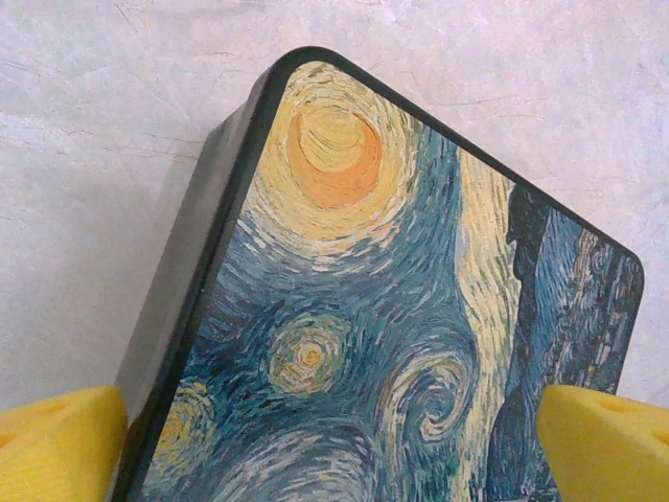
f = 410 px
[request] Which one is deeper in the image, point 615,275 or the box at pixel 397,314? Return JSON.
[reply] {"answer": "point 615,275"}
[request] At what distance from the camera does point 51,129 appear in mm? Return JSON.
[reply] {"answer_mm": 142}
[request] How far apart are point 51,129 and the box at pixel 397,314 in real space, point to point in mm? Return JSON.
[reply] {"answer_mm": 134}
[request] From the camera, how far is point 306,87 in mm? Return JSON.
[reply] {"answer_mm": 93}
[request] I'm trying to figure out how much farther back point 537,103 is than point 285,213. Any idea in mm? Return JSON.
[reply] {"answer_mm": 165}
